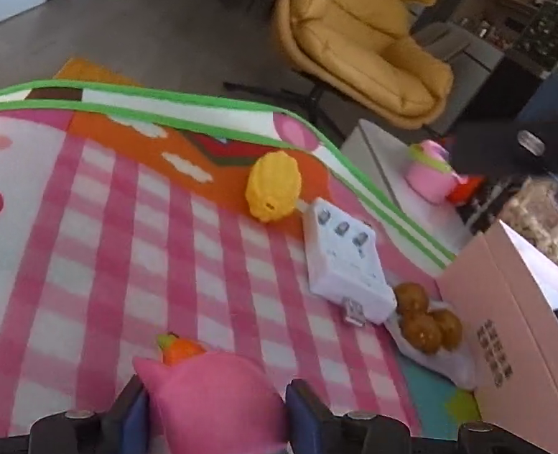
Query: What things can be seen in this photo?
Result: There is a pink object in the gripper, a yellow object, a white block-like object, some round brown items, a pink box, a checked cloth and a tan chair.
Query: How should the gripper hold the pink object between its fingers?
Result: Hold it gently but steadily so it isn't squashed or dropped.
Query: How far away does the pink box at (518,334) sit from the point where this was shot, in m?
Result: about 0.291 m
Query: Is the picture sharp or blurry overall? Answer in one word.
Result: Blurry
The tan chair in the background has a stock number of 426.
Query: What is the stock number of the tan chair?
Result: The tan chair's stock number is 426.
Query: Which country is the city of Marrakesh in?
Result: Marrakesh is in Morocco.
